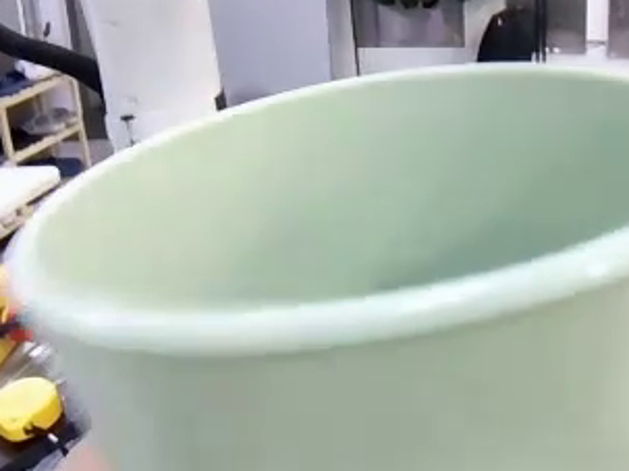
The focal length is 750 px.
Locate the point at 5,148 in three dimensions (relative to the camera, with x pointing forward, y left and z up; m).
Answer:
(2.958, 1.291, 0.386)

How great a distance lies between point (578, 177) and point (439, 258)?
0.089ft

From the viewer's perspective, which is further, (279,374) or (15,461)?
(15,461)

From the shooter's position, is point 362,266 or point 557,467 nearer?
point 557,467

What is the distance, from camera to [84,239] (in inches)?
3.59

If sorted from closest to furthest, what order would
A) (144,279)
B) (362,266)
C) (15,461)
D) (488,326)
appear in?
(488,326) → (144,279) → (362,266) → (15,461)

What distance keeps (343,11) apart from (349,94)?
13.352 ft

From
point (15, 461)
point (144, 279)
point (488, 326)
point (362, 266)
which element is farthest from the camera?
point (15, 461)

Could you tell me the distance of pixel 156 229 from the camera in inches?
4.08

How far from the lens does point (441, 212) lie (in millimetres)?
118

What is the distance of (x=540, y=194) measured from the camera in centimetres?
10.8

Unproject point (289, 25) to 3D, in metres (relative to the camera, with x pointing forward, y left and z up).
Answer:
(3.964, 0.156, 1.130)

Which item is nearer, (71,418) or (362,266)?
(362,266)

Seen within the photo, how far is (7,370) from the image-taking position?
663 millimetres

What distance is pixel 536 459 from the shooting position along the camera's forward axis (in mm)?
62

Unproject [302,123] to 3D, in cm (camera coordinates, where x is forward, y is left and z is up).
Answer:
(11.5, 0.2, 1.7)

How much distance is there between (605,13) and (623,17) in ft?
0.34

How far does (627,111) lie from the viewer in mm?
94

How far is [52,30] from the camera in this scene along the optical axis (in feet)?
13.43

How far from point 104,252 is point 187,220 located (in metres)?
0.02

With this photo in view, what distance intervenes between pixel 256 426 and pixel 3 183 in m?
1.06

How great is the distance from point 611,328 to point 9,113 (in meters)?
3.47

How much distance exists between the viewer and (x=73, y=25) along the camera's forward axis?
4421 mm
